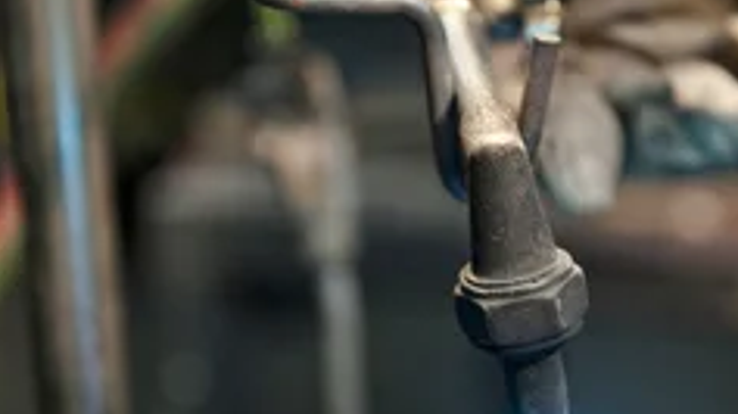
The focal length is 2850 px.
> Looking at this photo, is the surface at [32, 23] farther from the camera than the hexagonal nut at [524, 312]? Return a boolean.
true
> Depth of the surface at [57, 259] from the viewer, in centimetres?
89.5 cm
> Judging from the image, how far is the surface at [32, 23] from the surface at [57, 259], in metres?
0.075 m
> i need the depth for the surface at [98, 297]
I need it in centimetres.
90.4 cm
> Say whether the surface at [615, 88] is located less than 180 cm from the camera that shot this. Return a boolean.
true
